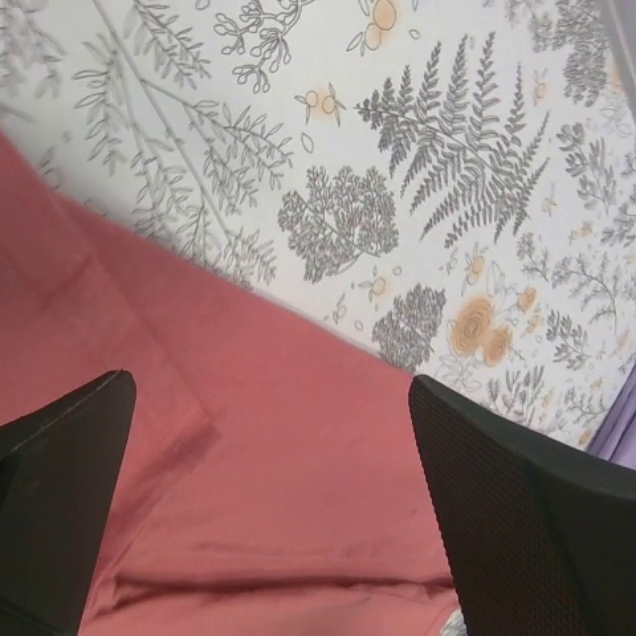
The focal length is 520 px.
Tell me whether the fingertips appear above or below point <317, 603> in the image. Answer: above
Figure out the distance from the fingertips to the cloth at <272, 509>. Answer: 14.6 cm
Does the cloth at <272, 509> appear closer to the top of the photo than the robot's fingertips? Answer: no
